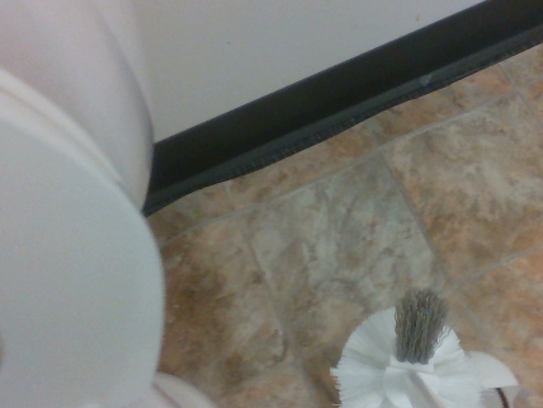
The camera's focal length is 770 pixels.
**From where the camera stands, is the dark baseboard located at (442, 56) or the lid located at (12, 267) closer?**
The lid

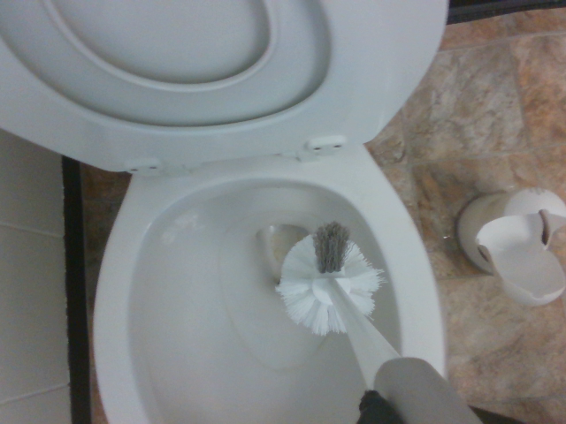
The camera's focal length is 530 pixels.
**From where the camera stands, is the spot at pixel (141, 344) or the spot at pixel (303, 61) closer?**
The spot at pixel (303, 61)

